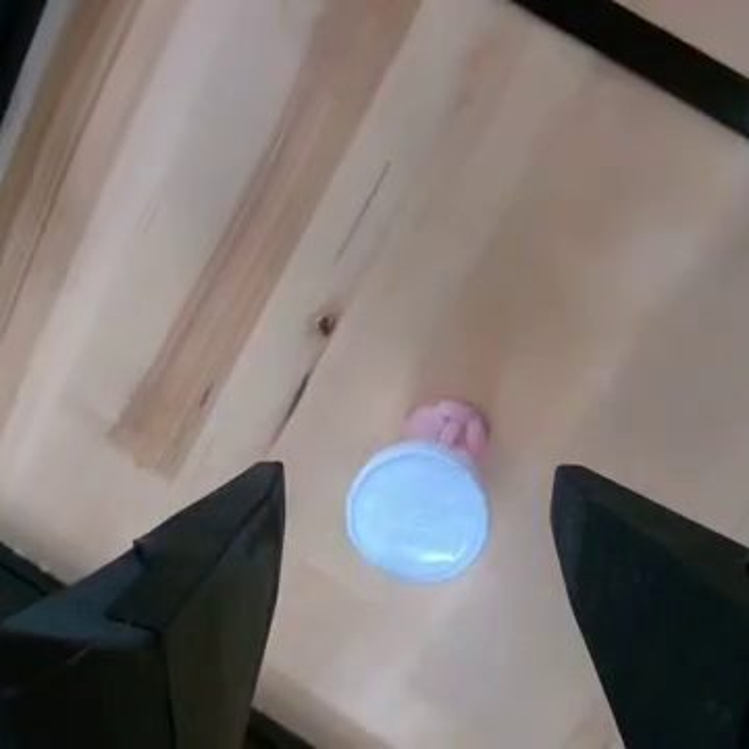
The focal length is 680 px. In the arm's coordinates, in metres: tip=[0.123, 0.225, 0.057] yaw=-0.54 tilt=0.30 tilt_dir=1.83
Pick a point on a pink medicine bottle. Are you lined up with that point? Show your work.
Pink medicine bottle: pixel (417, 506)
Spot straight below the gripper: (441, 477)
Gap right in the picture ≈ -0.004 m
Gap up in the picture ≈ -0.005 m
Picture right, in the arm's axes = (cos(yaw), sin(yaw)) = (cos(-0.54), sin(-0.54)) = (0.858, -0.514)
Picture up, in the arm's axes = (-sin(yaw), cos(yaw)) = (0.514, 0.858)
Move = gap right · picture right + gap up · picture up = -0.004 · (0.858, -0.514) + (-0.005) · (0.514, 0.858) = (-0.006, -0.002) m
New position = tip + move = (0.123, 0.225) + (-0.006, -0.002) = (0.117, 0.223) m
Distance to move = √((-0.006)² + (-0.002)²) = 0.006 m
Lined up (within 0.02 m)? 0.006 < 0.02, so yes
